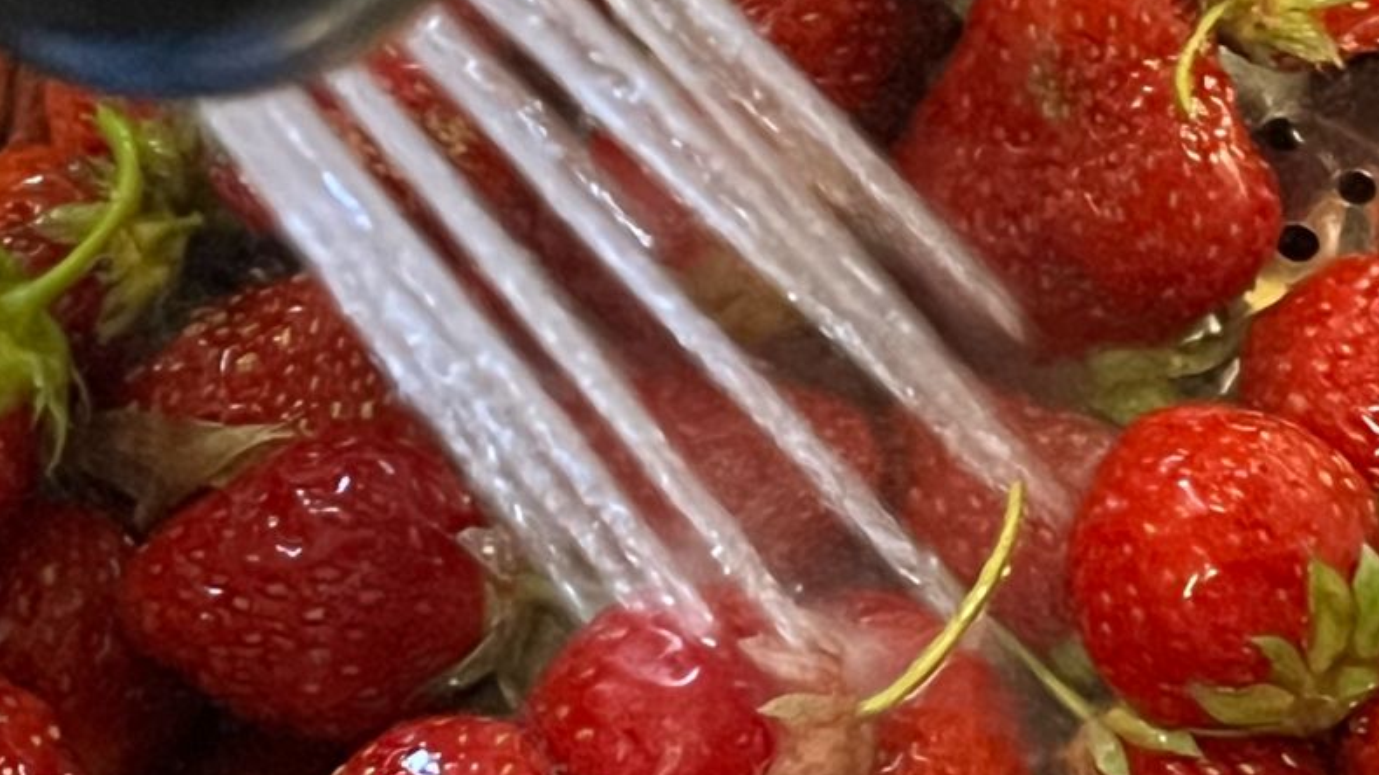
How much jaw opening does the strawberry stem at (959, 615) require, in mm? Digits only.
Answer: 2
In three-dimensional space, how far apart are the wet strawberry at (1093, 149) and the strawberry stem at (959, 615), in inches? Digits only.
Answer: 1.8
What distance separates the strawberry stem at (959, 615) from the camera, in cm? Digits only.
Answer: 32.7
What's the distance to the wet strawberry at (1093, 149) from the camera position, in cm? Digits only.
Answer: 35.3
